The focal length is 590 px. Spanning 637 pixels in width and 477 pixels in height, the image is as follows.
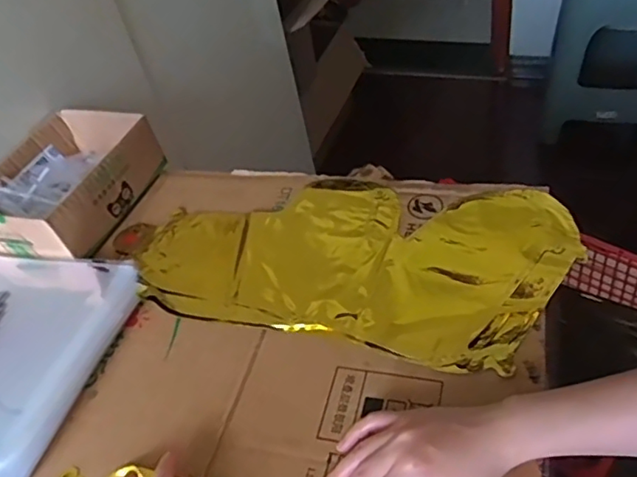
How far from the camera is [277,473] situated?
0.445 m

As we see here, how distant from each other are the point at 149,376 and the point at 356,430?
197 mm

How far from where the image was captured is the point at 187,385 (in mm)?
518

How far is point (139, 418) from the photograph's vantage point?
0.504 metres

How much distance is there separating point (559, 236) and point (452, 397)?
0.205 meters

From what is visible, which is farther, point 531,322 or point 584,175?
point 584,175

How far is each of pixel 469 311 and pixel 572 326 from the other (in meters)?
0.355

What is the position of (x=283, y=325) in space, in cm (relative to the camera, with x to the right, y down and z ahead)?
(-3.1, 7.8, 53.4)

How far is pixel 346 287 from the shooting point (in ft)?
1.812

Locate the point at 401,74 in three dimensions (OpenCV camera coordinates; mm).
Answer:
(333, -661, 2355)

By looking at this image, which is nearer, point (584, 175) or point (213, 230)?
point (213, 230)

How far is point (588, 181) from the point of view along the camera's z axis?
1.934 m

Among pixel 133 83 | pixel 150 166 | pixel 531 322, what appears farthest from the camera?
pixel 133 83

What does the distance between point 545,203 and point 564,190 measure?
5.001 feet

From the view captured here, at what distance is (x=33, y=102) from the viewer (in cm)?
71.3

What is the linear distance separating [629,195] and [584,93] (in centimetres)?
41.1

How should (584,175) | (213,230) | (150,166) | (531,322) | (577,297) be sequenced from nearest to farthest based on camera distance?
(531,322), (213,230), (150,166), (577,297), (584,175)

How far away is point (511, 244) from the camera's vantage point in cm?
56.8

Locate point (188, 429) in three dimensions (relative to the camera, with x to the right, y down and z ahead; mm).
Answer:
(-105, 156, 490)

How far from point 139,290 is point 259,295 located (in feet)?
0.387

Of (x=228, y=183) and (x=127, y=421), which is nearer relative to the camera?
(x=127, y=421)

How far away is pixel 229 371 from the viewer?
518mm

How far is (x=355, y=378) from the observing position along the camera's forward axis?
1.603 ft
